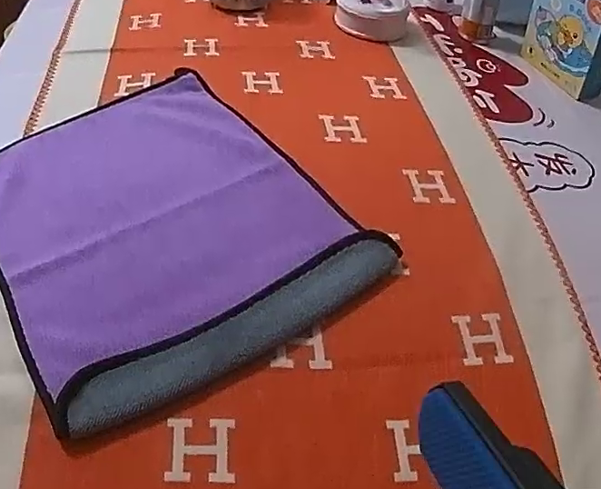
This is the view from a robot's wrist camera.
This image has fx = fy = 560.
How far away from the viewer does the point at [409, 470] sit in cm? Number only.
Answer:
35.4
Guess how far the point at [201, 270] is from the lens. Measure in cm. Number only.
Answer:
44.4
How far away from the viewer does the point at [241, 234] sit in cm? Number only.
Answer:
47.4
What's the z-distance of the point at [112, 273] from the camera in cm? Number only.
Answer:
43.2
Depth reading at the point at [481, 252] in cm? Number only.
Answer:
49.6
If I drew a straight line from the point at [133, 199] to the point at [112, 273], how long would it be in cm? Number only.
Answer:
8.7
Looking at this photo, what's the depth of the point at [133, 199] in cm? Number only.
Answer:
49.0
